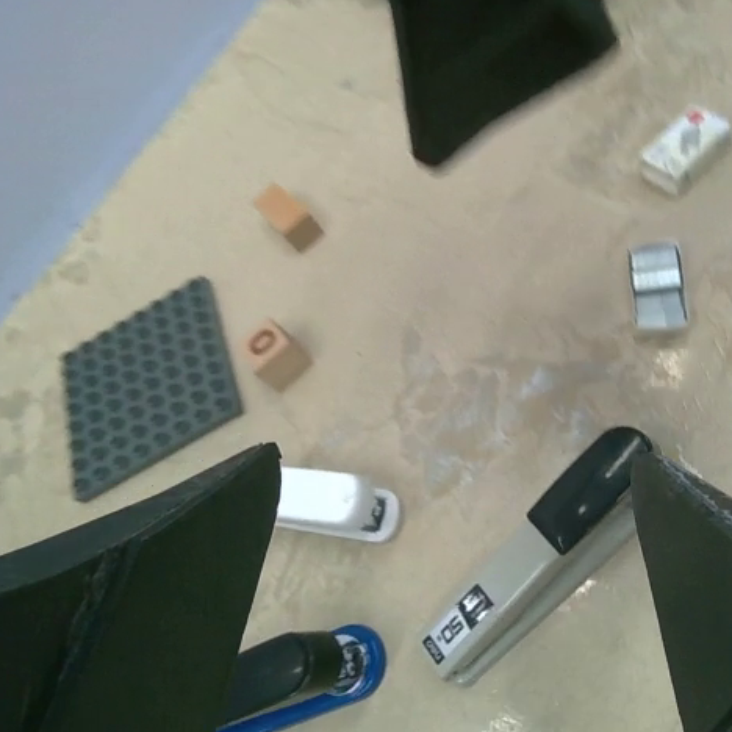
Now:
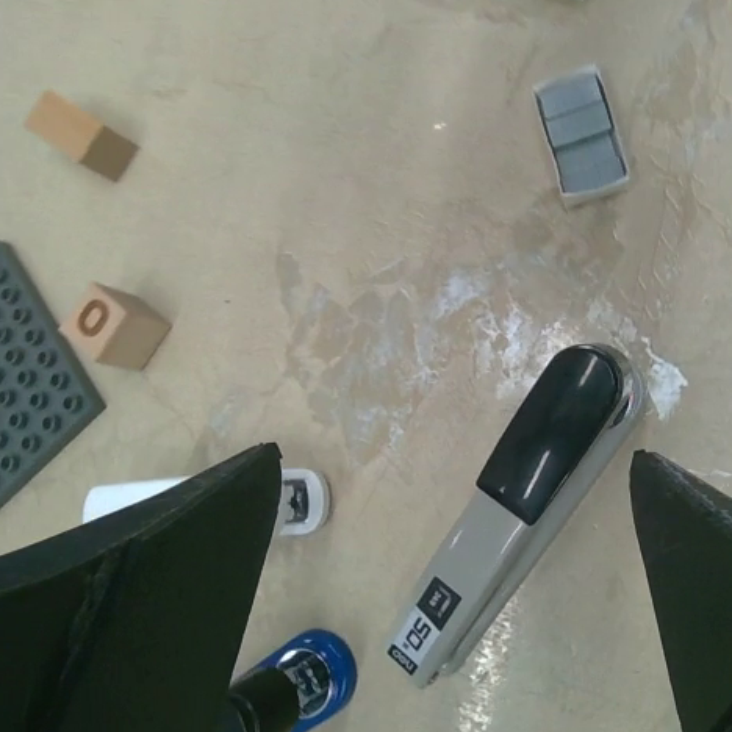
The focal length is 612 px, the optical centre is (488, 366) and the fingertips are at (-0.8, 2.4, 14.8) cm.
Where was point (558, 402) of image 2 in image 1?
[603, 464]
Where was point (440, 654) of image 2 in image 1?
[464, 654]
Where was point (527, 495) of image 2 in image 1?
[564, 532]
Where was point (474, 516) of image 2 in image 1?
[517, 541]
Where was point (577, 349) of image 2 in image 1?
[626, 428]
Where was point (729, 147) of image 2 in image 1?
out of view
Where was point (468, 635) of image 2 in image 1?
[489, 647]
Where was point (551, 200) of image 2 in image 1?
[625, 330]
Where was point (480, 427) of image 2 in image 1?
[534, 489]
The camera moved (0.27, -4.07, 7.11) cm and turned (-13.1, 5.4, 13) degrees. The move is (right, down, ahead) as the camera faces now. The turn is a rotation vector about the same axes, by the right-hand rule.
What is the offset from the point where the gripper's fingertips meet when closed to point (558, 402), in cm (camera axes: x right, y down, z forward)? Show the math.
Match in image 1: (603, 464)
Lens distortion: small
With the camera's turn undone = (603, 464) rotated by (13.1, -5.4, -13) degrees = (547, 303)
Shift in y = 303 − 402 = -99 px
Pixels from centre = 303 − 366 = -63 px
Depth = (focal length × move down − pixels from centre × move ahead) / shift = (612 × (-4.07) − (-63) × 7.11) / (-99) = (-2490.84 − (-447.93)) / (-99) = -2042.91 / (-99) = 20.6 cm
Right of the camera = (x − centre x) × depth / focal length = (558 − 488) × 20.6 / 612 = 2.4 cm
Down from the camera = (y − centre y) × depth / focal length = (402 − 366) × 20.6 / 612 = 1.2 cm
Offset = (right, down, depth) − fingertips = (2.4, 1.2, 20.6) − (-0.8, 2.4, 14.8) = (3.2, -1.2, 5.8) cm
Would closing now pinch that exact spot? no
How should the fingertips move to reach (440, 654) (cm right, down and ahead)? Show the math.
Match in image 1: (464, 654)
Lens distortion: small
With the camera's turn undone = (464, 654) rotated by (13.1, -5.4, -13) degrees = (456, 503)
Shift in y = 503 − 654 = -151 px
Pixels from centre = 503 − 366 = 137 px
Depth = (focal length × move down − pixels from centre × move ahead) / shift = (612 × (-4.07) − 137 × 7.11) / (-151) = (-2490.84 − 974.07) / (-151) = -3464.91 / (-151) = 22.9 cm
Right of the camera = (x − centre x) × depth / focal length = (440 − 488) × 22.9 / 612 = -1.8 cm
Down from the camera = (y − centre y) × depth / focal length = (654 − 366) × 22.9 / 612 = 10.8 cm
Offset = (right, down, depth) − fingertips = (-1.8, 10.8, 22.9) − (-0.8, 2.4, 14.8) = (-1.0, 8.4, 8.1) cm
Would closing now pinch that exact spot? no
